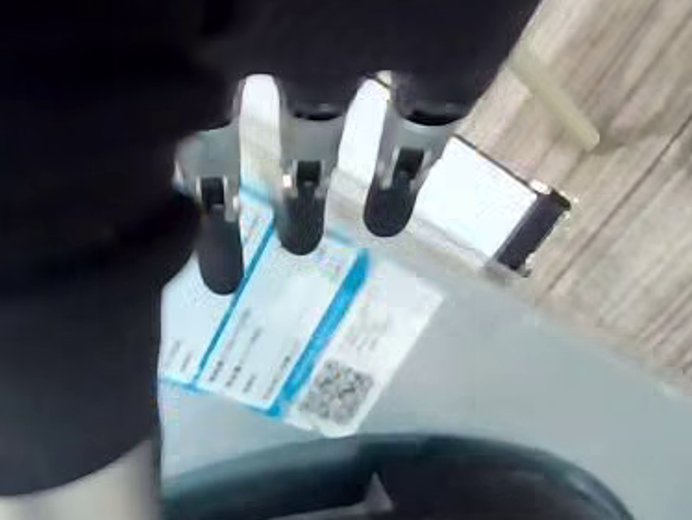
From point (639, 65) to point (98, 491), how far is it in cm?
95.0

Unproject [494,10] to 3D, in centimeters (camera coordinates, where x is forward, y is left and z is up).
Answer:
(8.2, -1.9, 3.3)

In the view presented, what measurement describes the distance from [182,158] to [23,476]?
0.297 feet

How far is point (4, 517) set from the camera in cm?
5.7

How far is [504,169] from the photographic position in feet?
2.520

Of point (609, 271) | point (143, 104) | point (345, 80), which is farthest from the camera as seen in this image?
point (609, 271)

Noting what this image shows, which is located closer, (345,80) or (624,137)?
(345,80)

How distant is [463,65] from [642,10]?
949 millimetres

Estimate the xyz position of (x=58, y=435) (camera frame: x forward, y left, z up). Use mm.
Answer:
(55, 31, -19)

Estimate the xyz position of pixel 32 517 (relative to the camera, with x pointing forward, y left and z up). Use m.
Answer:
(0.058, 0.036, -0.029)

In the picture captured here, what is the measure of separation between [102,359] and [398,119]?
0.322 ft

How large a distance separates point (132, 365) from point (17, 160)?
0.088 feet

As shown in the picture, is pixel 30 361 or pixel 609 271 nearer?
pixel 30 361

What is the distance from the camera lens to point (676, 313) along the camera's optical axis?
676mm

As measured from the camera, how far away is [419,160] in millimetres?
149

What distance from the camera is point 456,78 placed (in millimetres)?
96

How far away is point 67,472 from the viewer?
0.057 metres

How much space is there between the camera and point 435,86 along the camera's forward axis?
0.095 meters

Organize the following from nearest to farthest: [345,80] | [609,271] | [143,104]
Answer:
[143,104]
[345,80]
[609,271]

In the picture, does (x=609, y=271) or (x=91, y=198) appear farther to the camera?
(x=609, y=271)

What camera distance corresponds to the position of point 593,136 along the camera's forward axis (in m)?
0.853

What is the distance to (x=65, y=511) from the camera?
0.059 m

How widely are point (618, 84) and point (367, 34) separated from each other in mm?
913
